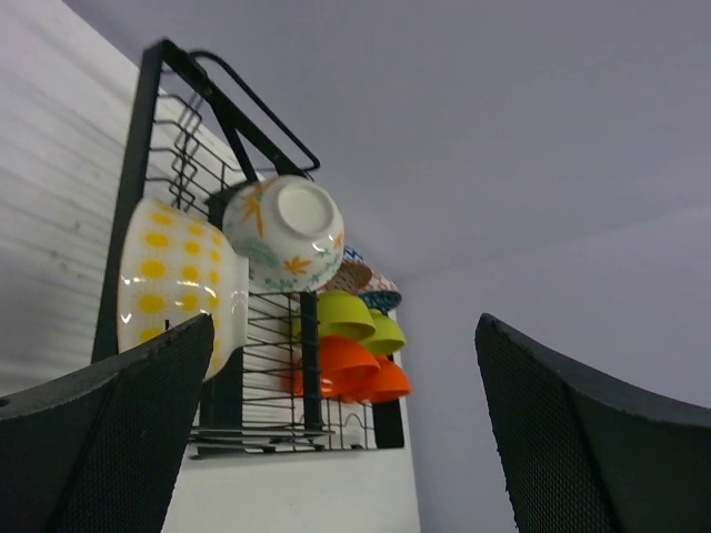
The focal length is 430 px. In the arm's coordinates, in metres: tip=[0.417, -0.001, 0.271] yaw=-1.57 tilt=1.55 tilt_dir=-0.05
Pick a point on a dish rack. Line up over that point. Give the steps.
Dish rack: at (176, 166)
Where the gripper would land: left of the image
Offset right in the image ≈ 0.061 m
Offset up in the image ≈ 0.311 m
Image right, in the arm's axes = (cos(yaw), sin(yaw)) = (cos(-1.57), sin(-1.57)) = (0.001, -1.000)
Image up, in the arm's axes = (-sin(yaw), cos(yaw)) = (1.000, 0.001)
Move = offset right × image right + offset up × image up = 0.061 × (0.001, -1.000) + 0.311 × (1.000, 0.001) = (0.311, -0.061) m
New position = tip + move = (0.417, -0.001) + (0.311, -0.061) = (0.728, -0.062) m
Distance to move = √(0.311² + (-0.061)²) = 0.317 m
Already lined up (within 0.02 m)? 0.317 ≥ 0.02, so no
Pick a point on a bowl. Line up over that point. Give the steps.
Bowl: at (282, 222)
Where the gripper would land: left of the image
Offset right in the image ≈ 0.089 m
Offset up in the image ≈ 0.185 m
Image right, in the arm's axes = (cos(yaw), sin(yaw)) = (cos(-1.57), sin(-1.57)) = (0.001, -1.000)
Image up, in the arm's axes = (-sin(yaw), cos(yaw)) = (1.000, 0.001)
Move = offset right × image right + offset up × image up = 0.089 × (0.001, -1.000) + 0.185 × (1.000, 0.001) = (0.185, -0.089) m
New position = tip + move = (0.417, -0.001) + (0.185, -0.089) = (0.602, -0.090) m
Distance to move = √(0.185² + (-0.089)²) = 0.205 m
Already lined up (within 0.02 m)? 0.205 ≥ 0.02, so no
